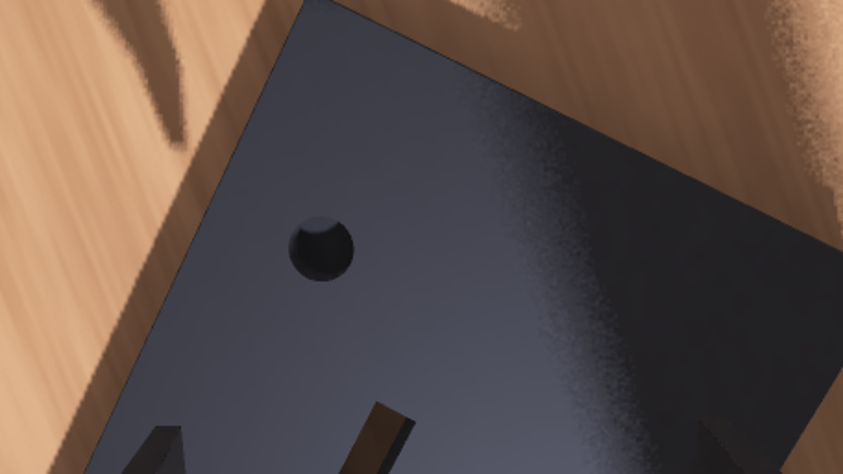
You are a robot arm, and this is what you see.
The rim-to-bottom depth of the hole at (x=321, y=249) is 0.009 m.
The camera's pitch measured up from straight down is 9°.
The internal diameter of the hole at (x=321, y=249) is 0.016 m.
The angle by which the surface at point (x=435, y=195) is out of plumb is 90°.
